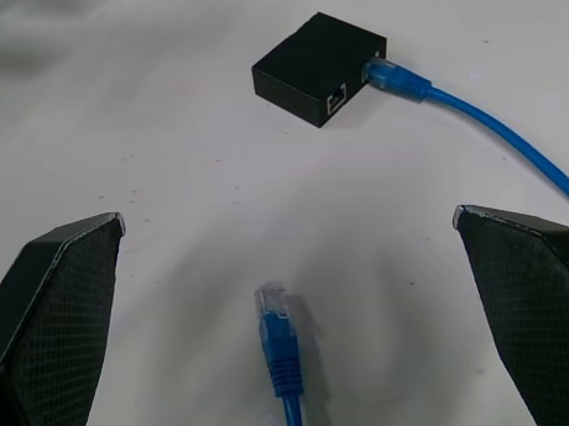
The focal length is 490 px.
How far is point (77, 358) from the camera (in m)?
0.076
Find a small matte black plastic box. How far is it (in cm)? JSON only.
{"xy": [311, 74], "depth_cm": 22.9}
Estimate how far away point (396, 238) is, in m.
0.194
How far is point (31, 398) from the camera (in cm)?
6.2
